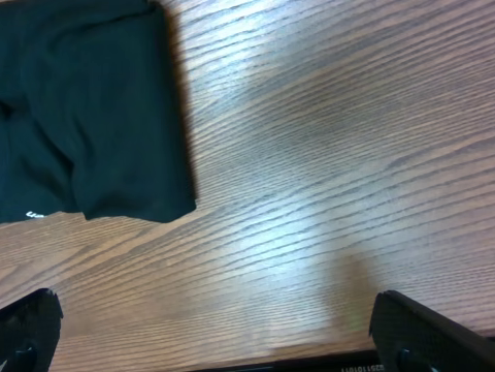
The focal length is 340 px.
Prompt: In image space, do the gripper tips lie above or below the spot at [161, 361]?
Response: above

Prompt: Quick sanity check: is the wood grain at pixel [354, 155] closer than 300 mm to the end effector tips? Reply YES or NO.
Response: YES

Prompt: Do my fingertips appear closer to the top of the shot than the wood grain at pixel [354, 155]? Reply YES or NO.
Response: NO

